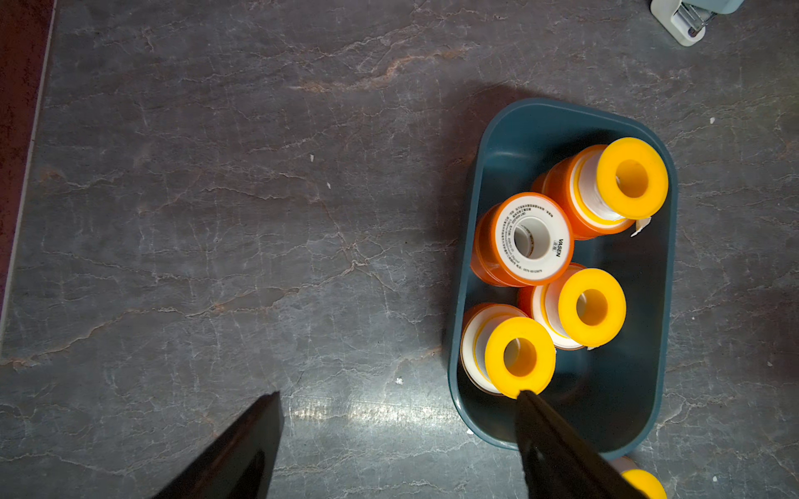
**Question:** If the gripper's shell got scuffed by the yellow sealing tape roll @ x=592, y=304, which side, left or right in the camera's view, would the scuff least likely be on?
**Answer:** Left.

**Question:** In a selfie-style mirrored version of this photo, is the yellow sealing tape roll on the right side?
**Answer:** No.

